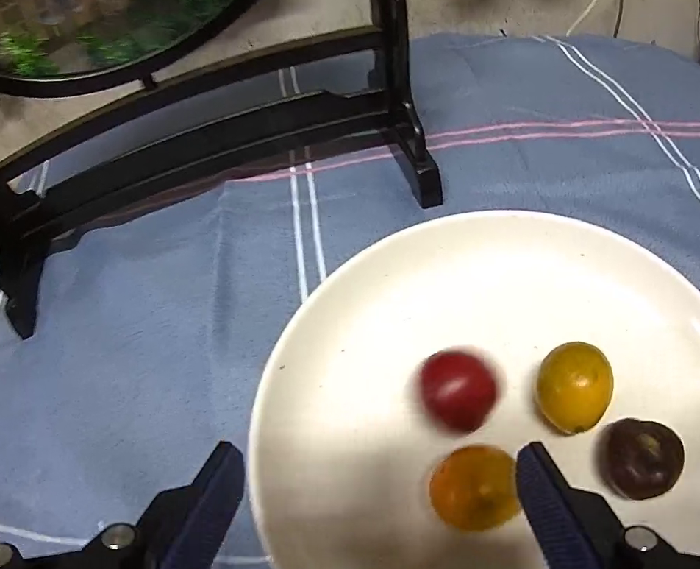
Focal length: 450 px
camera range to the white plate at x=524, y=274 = 10 inches.
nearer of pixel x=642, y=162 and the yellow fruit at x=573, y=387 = The yellow fruit at x=573, y=387.
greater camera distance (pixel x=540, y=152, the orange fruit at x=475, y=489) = Pixel x=540, y=152.
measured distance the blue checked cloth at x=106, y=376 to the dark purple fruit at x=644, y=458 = 12 inches.
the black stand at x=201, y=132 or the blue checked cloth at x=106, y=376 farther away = The black stand.
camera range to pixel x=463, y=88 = 15 inches.
